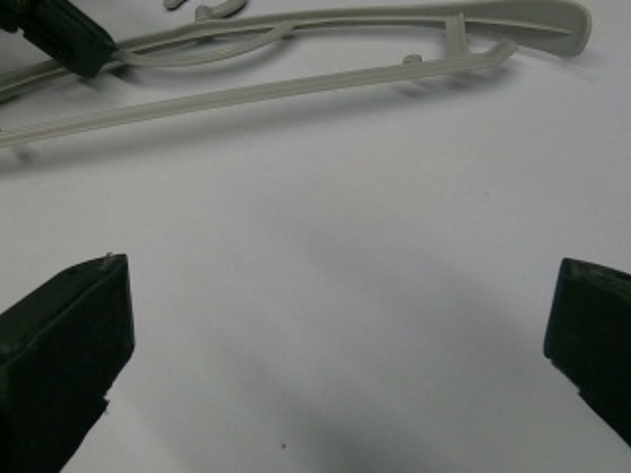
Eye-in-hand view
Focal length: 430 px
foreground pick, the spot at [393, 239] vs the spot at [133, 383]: The spot at [133, 383]
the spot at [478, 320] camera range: 0.160 m
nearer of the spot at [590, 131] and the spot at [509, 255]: The spot at [509, 255]
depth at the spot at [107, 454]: 0.138 m
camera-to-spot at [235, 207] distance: 0.200 m
